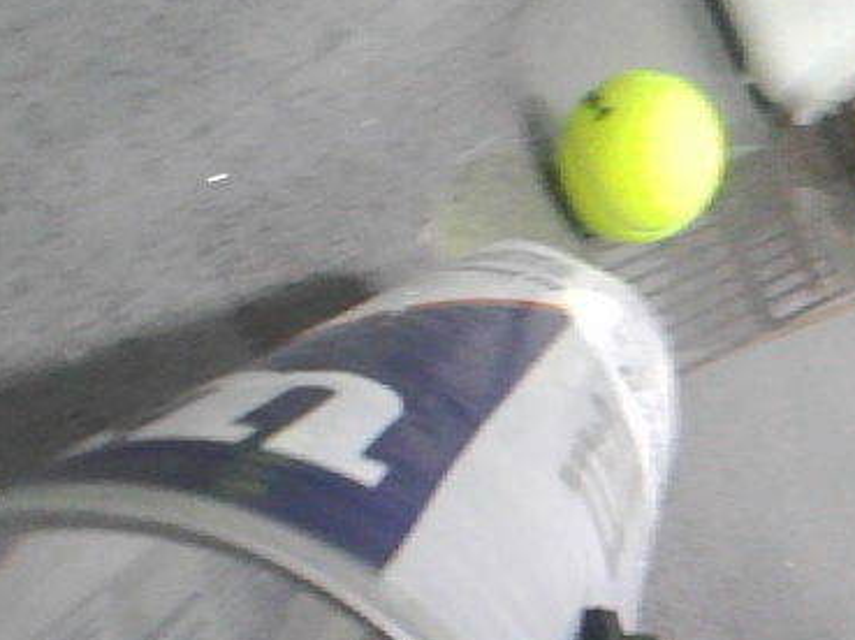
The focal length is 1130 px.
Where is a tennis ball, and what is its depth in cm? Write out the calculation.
Location: (645, 149)
Edge pixels: (579, 219), (703, 94)
Size in the image = sqrt((703 - 579)^2 + (219 - 94)^2) = 176 px
True size ≈ 6.7 cm
Distance from the camera = focal length * true size / size in the image = 1130 * 6.7 / 176 = 43.0 cm
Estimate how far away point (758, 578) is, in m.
0.474
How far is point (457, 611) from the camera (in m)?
0.101
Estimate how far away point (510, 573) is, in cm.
11.5
